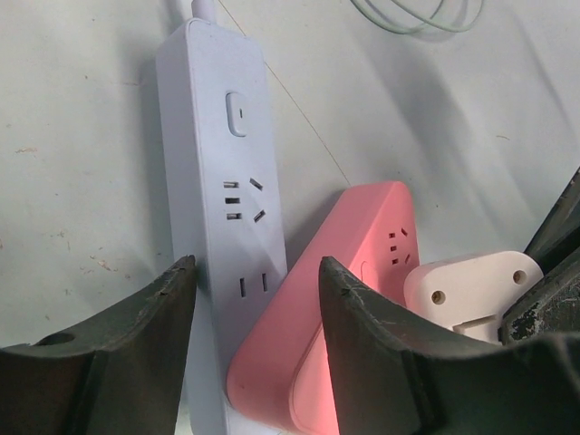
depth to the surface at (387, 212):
18.6 centimeters
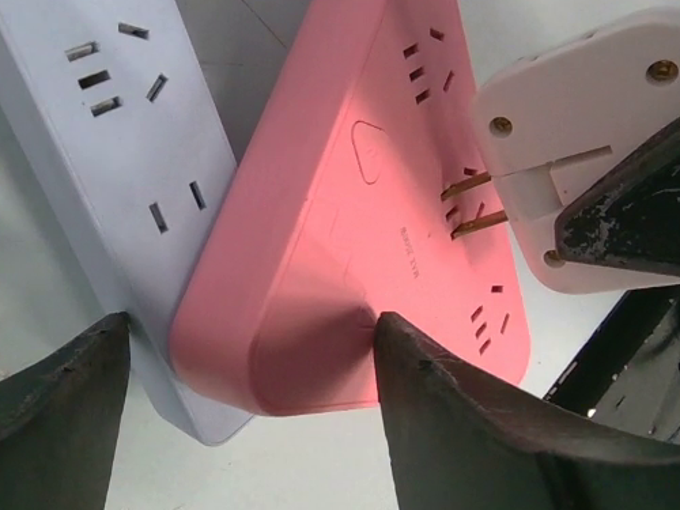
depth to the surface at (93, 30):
12.1 centimeters
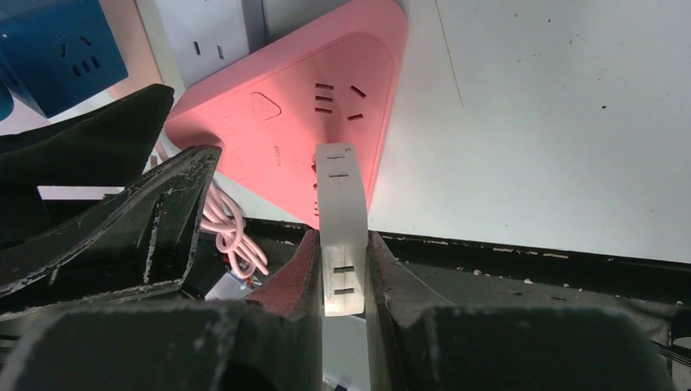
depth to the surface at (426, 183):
20.6 centimeters
